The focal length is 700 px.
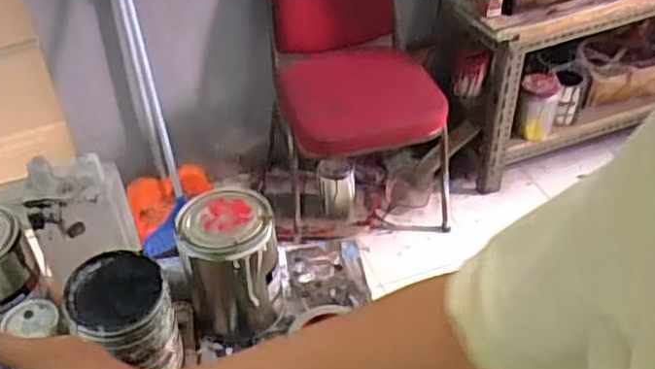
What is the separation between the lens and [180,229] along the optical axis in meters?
0.74

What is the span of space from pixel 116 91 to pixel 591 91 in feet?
4.76

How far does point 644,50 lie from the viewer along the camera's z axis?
8.077 feet

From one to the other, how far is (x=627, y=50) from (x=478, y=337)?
229.4 cm

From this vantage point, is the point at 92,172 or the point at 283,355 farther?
the point at 92,172

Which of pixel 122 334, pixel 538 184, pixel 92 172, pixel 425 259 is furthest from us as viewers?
pixel 538 184

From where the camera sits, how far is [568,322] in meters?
0.35

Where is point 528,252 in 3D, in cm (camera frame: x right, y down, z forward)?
(10.6, 3.7, 38.7)

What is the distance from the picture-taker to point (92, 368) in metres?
0.44

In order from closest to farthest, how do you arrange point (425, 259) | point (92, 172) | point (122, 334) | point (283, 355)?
point (283, 355) < point (122, 334) < point (92, 172) < point (425, 259)

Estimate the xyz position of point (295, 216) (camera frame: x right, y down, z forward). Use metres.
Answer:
(-0.097, 0.095, 2.080)

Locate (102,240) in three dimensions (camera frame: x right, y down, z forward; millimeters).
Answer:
(-246, 61, 743)

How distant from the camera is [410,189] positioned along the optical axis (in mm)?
2267

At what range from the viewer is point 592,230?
1.080ft

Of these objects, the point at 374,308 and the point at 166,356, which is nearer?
the point at 374,308

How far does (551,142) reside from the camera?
225.5 centimetres

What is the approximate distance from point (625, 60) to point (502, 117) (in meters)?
0.65

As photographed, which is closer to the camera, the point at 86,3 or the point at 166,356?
the point at 166,356

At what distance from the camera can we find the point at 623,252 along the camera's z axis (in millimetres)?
302

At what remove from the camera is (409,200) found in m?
2.24

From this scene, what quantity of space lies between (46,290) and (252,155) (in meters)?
1.54

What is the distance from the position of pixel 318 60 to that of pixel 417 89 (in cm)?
31.2

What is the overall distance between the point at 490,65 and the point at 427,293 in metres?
1.99
